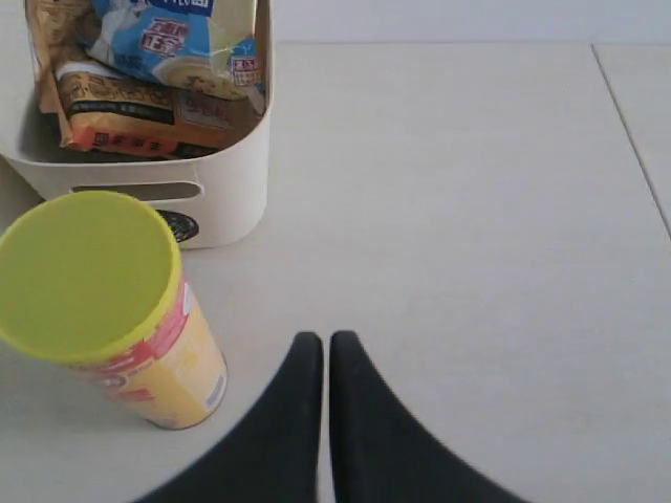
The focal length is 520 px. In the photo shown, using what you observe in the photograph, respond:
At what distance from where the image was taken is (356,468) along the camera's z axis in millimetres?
67

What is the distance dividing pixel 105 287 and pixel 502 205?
36.3cm

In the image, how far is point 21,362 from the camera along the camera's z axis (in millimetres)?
381

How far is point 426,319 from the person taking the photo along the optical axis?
0.414 meters

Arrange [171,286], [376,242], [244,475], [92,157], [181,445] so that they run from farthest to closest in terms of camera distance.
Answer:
[376,242] > [92,157] > [181,445] > [171,286] > [244,475]

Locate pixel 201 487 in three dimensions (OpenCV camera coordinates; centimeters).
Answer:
(-1.6, 3.1, 6.2)

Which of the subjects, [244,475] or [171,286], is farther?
[171,286]

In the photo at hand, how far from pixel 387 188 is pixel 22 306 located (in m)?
0.328

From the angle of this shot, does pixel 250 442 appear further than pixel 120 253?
No

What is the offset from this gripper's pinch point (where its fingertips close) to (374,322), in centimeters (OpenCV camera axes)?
(3.3, 4.2, 29.0)

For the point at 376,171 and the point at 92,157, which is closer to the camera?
the point at 92,157

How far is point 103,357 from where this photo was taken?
189mm

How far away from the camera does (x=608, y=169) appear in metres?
0.491

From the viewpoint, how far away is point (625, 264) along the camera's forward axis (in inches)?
17.58

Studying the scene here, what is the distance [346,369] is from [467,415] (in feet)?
1.054

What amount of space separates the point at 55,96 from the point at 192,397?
0.746 feet

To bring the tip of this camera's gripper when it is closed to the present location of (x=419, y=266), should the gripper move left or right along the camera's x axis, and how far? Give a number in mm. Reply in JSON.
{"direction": "right", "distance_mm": 73}

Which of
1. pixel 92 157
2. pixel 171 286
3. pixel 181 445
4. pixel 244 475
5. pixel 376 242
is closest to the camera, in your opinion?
pixel 244 475

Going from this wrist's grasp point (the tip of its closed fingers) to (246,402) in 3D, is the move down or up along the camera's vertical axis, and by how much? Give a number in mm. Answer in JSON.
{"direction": "down", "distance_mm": 94}

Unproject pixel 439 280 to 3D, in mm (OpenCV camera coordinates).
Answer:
(88, 42, 430)

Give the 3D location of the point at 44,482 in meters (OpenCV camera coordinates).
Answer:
(-0.193, 0.168, 0.346)

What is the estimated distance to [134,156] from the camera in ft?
1.313

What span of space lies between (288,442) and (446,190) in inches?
16.40

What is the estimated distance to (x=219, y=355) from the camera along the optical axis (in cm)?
34.3

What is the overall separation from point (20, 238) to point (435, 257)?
31.6cm

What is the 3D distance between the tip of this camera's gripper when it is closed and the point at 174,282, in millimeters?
101

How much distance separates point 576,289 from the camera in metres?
0.434
